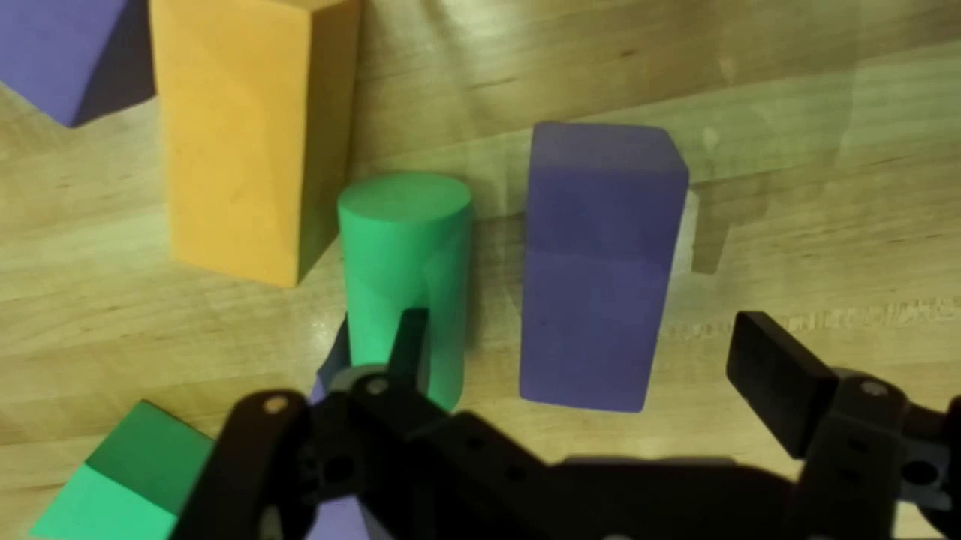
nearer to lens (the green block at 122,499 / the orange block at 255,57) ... orange block
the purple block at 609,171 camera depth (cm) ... 12
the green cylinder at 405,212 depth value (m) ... 0.15
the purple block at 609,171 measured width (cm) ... 4
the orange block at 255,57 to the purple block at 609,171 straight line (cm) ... 8
